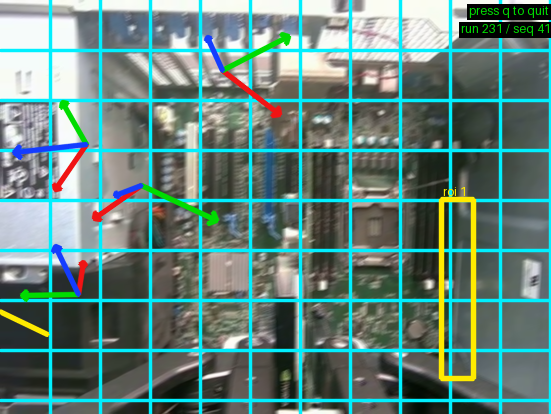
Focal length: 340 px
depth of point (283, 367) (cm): 12
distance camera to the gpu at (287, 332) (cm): 12
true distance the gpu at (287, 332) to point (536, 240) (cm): 24
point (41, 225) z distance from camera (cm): 22
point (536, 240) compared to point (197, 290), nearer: point (536, 240)
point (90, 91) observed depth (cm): 23
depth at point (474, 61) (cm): 28
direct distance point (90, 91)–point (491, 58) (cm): 30
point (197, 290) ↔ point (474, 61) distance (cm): 34
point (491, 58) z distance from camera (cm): 26
